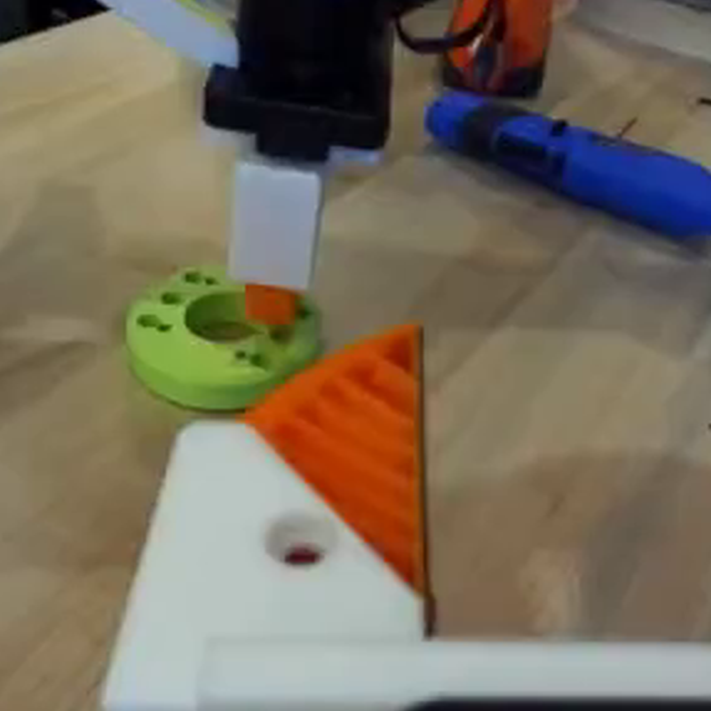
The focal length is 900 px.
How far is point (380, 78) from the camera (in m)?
0.335
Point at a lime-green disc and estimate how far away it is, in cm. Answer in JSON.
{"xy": [211, 360], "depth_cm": 39.4}
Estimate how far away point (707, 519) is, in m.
0.380
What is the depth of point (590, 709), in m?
0.102
